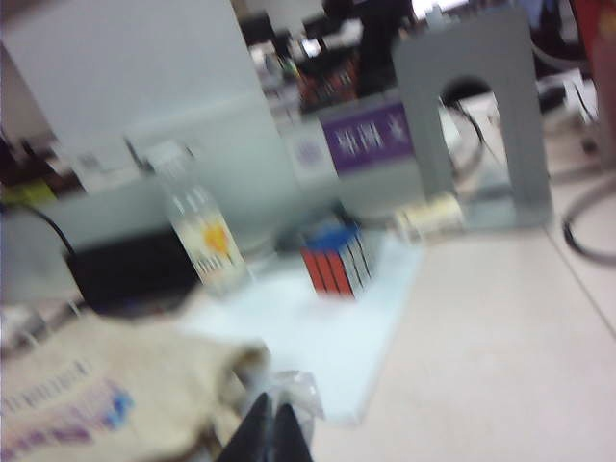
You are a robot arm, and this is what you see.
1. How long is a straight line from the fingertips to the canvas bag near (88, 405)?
0.444m.
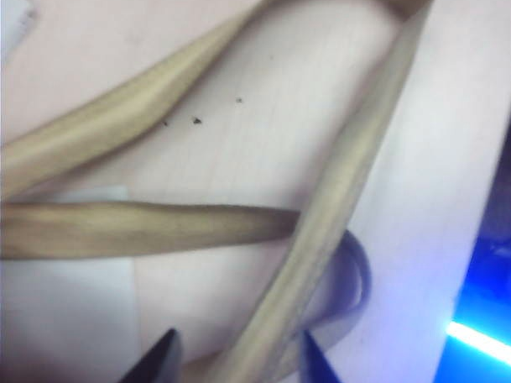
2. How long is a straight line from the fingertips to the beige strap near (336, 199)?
0.084m.
